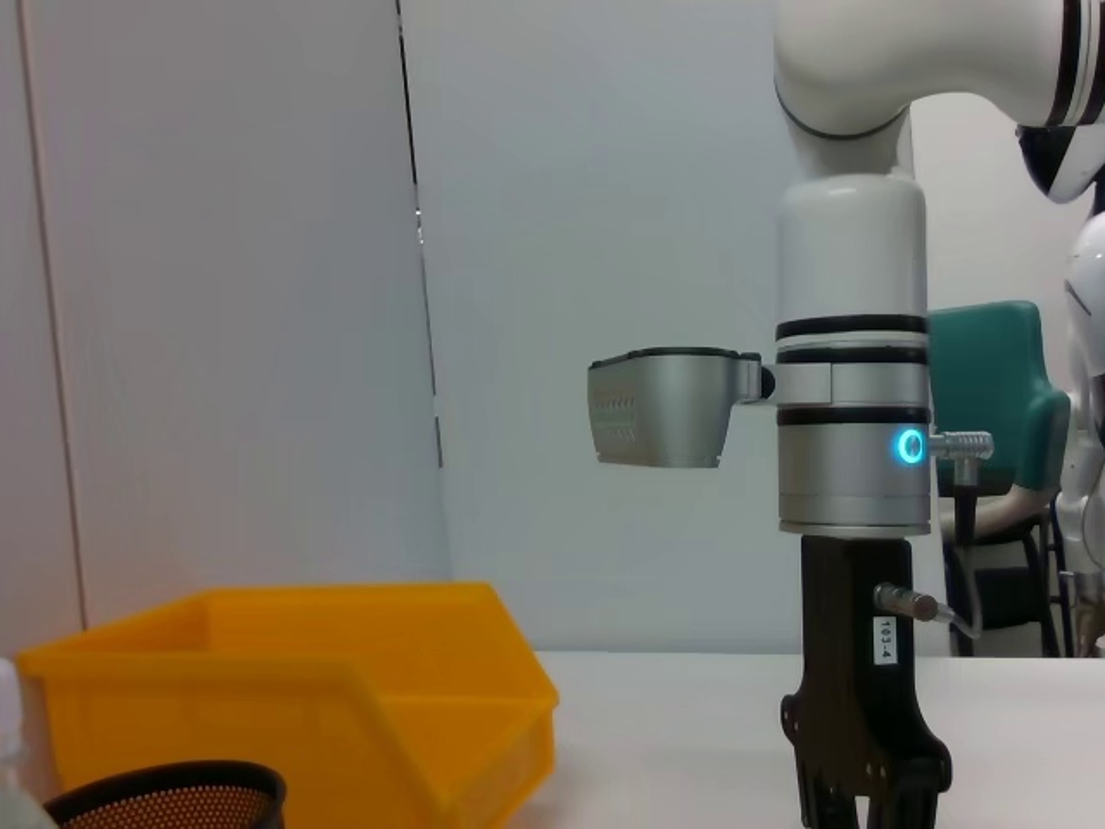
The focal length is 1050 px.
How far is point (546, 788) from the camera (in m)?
0.589
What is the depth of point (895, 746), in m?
0.379
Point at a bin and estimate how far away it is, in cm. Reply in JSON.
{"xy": [296, 693], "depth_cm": 44.3}
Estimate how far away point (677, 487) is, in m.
0.845
